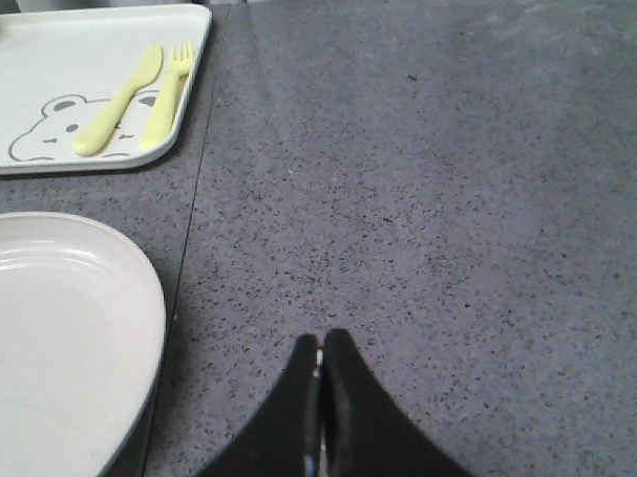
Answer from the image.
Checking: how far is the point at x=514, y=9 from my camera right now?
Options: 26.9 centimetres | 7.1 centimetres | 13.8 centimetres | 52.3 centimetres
52.3 centimetres

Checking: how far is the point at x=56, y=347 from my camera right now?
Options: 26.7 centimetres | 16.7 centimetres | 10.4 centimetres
26.7 centimetres

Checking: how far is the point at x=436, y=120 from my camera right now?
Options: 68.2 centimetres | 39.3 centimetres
39.3 centimetres

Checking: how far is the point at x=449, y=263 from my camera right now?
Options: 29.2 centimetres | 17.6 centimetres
29.2 centimetres

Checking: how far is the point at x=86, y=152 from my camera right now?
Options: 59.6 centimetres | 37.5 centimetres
37.5 centimetres

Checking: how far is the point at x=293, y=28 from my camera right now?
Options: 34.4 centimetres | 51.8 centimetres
51.8 centimetres

